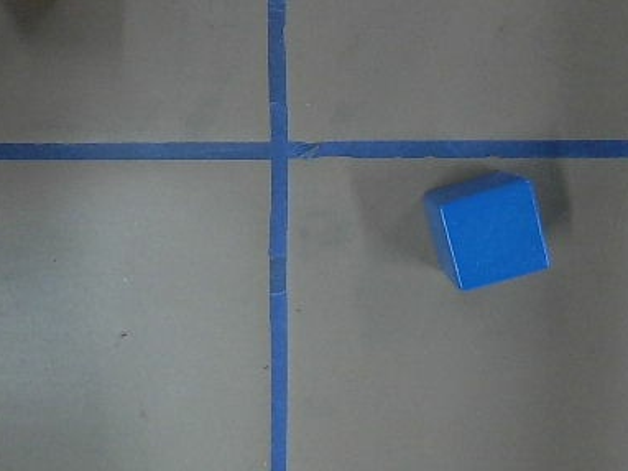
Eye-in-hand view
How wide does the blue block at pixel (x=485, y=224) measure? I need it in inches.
2 in

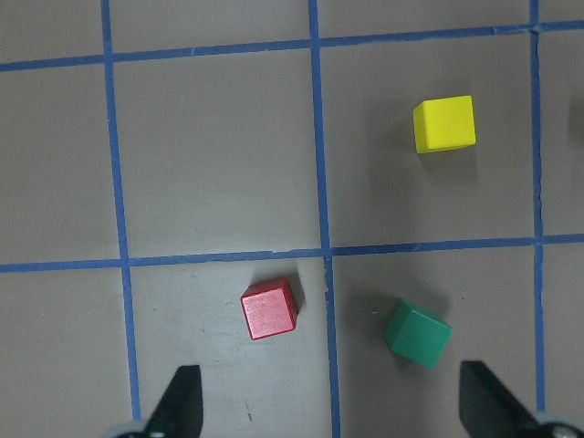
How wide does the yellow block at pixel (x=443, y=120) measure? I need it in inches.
2 in

